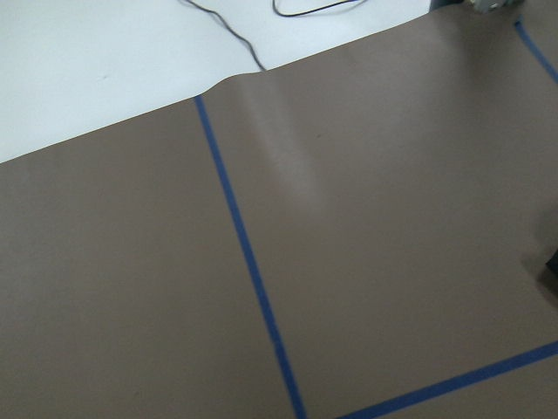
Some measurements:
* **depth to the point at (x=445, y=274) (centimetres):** 39.0
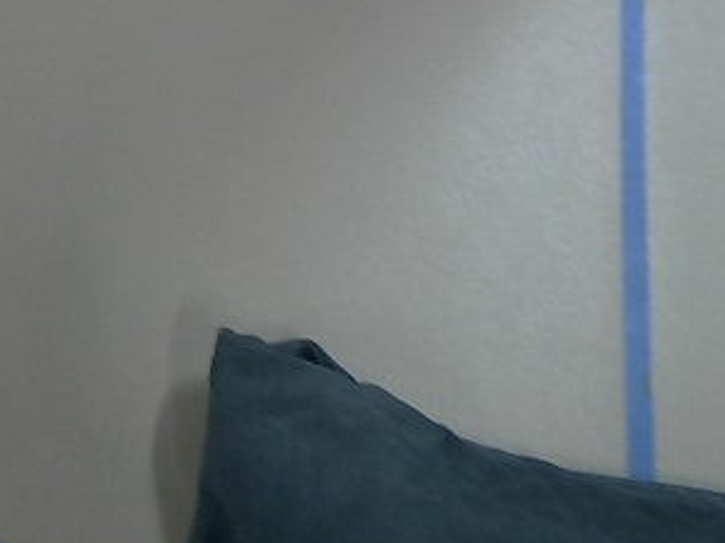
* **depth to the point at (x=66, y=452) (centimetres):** 32.4
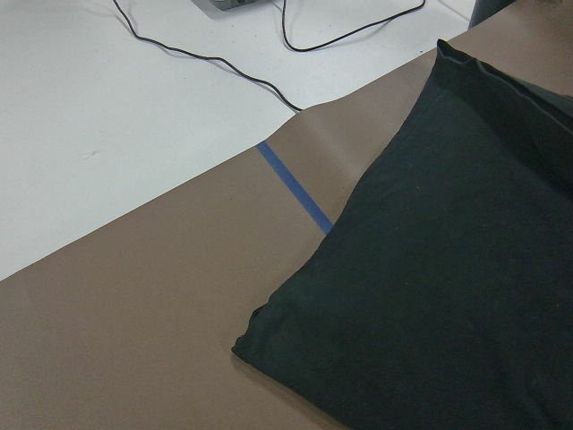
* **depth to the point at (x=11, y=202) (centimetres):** 51.1
